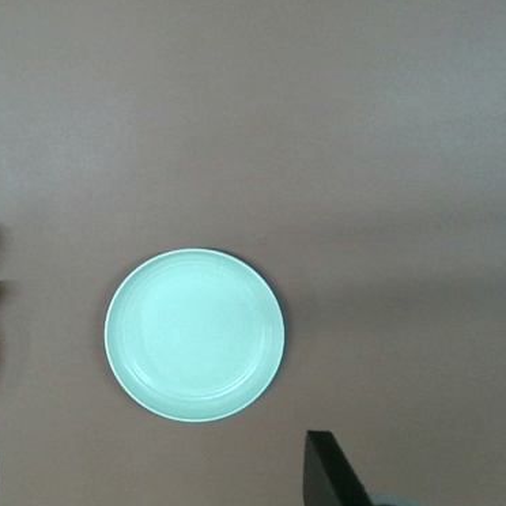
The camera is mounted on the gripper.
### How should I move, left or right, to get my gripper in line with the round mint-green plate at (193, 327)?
right

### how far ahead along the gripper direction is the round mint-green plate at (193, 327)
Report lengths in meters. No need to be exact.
0.44

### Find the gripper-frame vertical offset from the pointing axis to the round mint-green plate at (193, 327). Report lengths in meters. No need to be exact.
0.05 down

